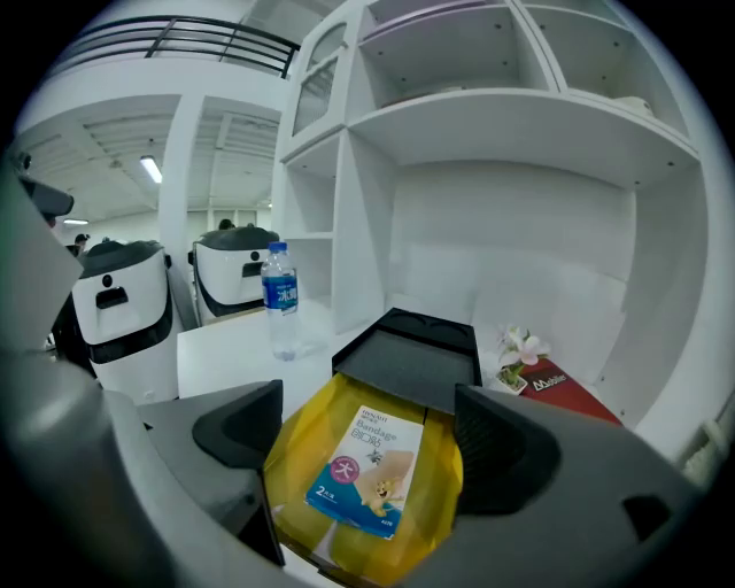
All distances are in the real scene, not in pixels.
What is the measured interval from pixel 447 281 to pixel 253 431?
22.04 inches

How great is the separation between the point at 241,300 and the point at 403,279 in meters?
0.85

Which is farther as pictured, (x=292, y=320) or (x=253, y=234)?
(x=253, y=234)

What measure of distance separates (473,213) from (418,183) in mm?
209

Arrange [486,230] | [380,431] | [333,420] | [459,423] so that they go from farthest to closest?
[486,230], [333,420], [380,431], [459,423]

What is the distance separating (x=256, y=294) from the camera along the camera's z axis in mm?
893

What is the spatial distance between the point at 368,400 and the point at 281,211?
583mm

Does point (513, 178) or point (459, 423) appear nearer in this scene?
point (459, 423)

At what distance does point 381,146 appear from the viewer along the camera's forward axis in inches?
14.60

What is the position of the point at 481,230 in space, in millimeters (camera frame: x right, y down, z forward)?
(319, -180, 424)

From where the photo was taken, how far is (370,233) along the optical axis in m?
0.45

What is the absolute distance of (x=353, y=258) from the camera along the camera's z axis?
1.375 ft

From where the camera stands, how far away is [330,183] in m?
0.60

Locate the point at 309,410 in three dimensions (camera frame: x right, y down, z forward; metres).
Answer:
(-0.075, 0.147, 0.187)

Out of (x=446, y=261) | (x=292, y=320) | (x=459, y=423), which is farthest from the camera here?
(x=446, y=261)

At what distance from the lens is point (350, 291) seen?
1.449 ft

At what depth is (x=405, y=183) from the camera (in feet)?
1.75

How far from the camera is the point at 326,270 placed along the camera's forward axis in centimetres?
69.0

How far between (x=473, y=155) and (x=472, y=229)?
205mm

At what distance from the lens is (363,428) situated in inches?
7.19

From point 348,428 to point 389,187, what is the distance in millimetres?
565

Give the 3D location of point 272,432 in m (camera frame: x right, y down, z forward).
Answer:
(-0.045, 0.065, 0.062)
